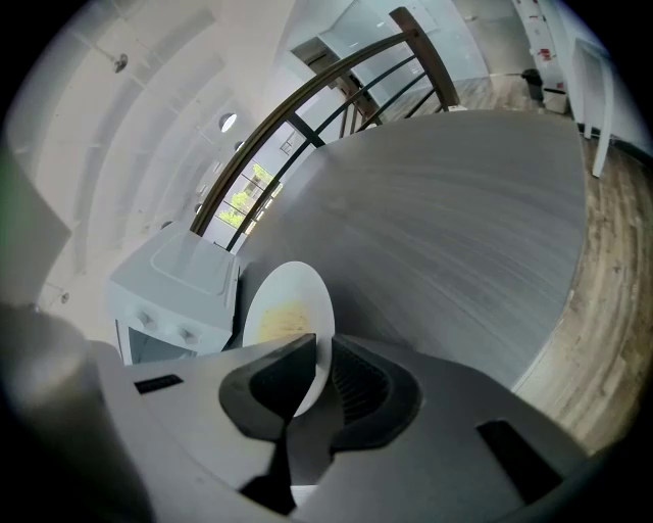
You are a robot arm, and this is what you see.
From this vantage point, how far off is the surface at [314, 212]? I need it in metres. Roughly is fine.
0.28m
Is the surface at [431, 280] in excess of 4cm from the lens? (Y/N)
Y
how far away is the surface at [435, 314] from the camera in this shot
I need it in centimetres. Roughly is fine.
9cm
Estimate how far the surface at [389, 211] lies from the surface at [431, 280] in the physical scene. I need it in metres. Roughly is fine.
0.09m
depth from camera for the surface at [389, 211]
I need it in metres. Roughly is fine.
0.16m
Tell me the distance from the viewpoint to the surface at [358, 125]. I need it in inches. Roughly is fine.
83in
